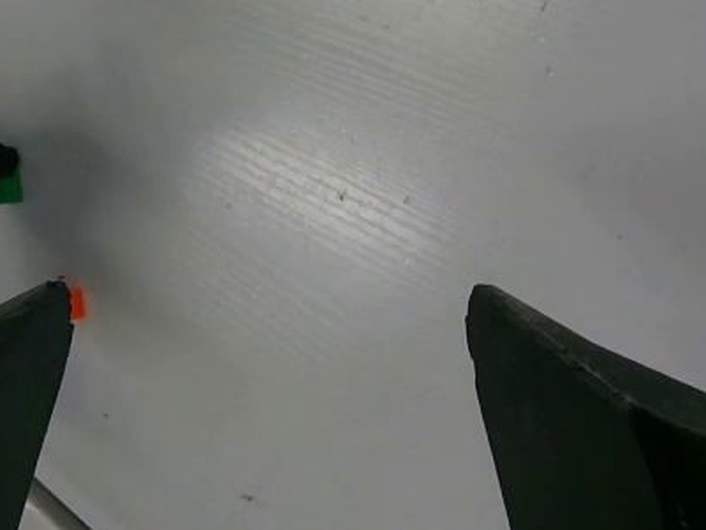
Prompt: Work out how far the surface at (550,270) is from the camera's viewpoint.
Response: 10.1 in.

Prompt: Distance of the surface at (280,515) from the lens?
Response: 13.1 in.

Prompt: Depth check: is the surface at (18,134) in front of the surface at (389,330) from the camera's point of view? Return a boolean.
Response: False

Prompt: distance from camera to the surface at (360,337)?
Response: 11.7 in.

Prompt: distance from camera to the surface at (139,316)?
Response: 13.8 in.

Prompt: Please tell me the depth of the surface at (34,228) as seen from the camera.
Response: 14.8 in.

